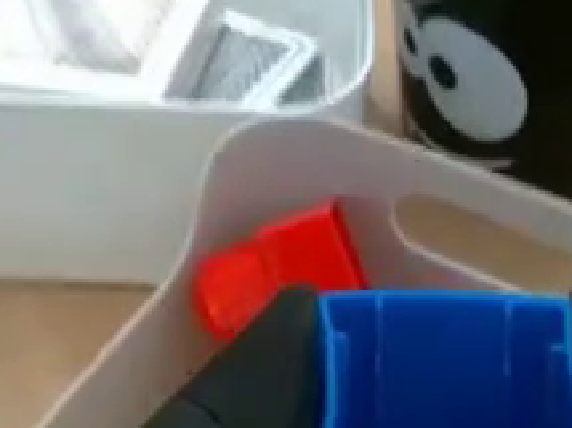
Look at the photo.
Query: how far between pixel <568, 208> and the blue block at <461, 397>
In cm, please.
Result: 9 centimeters
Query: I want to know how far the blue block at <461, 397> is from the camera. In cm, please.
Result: 11 centimeters
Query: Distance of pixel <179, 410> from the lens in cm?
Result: 7 centimeters
